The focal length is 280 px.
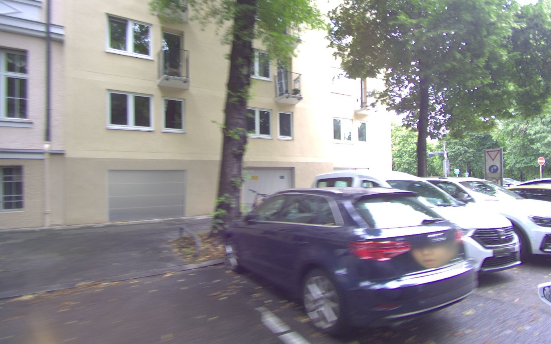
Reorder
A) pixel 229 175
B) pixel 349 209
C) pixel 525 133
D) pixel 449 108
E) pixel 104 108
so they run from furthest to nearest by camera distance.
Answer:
pixel 525 133 → pixel 449 108 → pixel 104 108 → pixel 229 175 → pixel 349 209

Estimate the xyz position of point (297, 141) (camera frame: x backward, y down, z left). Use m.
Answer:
(-14.90, -1.67, -1.04)

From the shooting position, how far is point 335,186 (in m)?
3.42

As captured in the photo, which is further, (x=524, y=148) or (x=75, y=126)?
(x=524, y=148)

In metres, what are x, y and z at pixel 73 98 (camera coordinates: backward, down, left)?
(-10.12, -2.60, 7.30)

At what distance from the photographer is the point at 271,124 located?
557 inches

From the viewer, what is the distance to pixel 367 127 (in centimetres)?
1758

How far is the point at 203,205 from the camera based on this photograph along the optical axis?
486 inches

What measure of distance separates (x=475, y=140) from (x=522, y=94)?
182ft

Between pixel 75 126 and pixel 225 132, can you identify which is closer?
pixel 225 132

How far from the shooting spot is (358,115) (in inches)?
676

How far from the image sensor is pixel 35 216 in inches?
375

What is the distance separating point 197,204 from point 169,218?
4.79 ft

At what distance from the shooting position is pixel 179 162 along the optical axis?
11.9m

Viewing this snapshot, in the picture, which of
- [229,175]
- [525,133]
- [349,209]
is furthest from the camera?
[525,133]

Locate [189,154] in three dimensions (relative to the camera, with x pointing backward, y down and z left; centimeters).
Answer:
(-1210, -83, 377)

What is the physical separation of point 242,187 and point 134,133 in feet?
16.8

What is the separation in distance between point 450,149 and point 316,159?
5124cm

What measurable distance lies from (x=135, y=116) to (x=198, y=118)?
6723 millimetres

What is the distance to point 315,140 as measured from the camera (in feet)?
50.8

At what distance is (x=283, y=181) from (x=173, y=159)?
5.54 metres

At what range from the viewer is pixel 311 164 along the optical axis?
50.3 ft

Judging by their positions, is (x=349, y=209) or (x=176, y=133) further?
(x=176, y=133)
